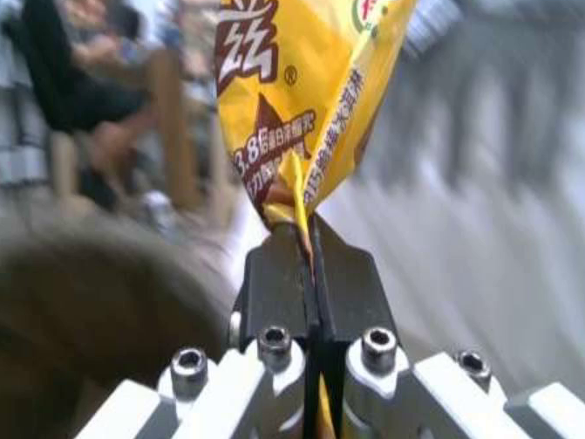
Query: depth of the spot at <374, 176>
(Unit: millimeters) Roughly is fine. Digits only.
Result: 446
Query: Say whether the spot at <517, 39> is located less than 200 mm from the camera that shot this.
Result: no
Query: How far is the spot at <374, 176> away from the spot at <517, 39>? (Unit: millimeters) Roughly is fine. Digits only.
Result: 178
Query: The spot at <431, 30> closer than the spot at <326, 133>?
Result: no
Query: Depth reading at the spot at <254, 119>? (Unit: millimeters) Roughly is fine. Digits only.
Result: 144
